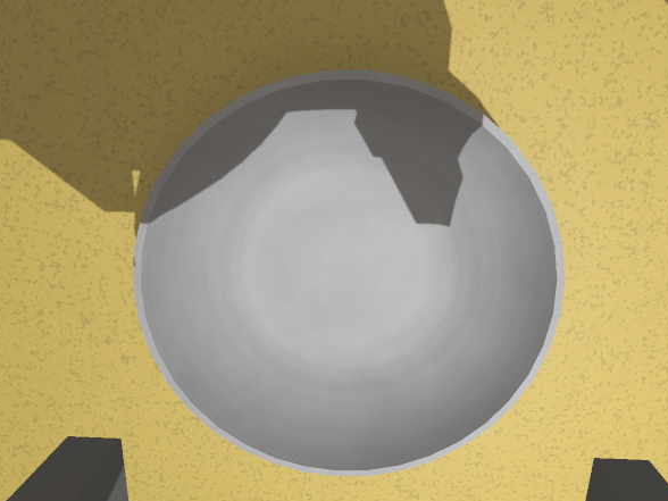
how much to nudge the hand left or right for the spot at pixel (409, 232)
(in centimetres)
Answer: 2.1 right
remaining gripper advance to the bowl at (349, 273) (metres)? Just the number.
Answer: 0.127
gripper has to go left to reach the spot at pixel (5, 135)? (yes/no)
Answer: Yes
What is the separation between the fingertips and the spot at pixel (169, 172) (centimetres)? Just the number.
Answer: 12.7
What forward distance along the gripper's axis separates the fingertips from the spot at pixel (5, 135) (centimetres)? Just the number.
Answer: 12.7
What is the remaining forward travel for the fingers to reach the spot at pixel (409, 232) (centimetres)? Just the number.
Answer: 12.8
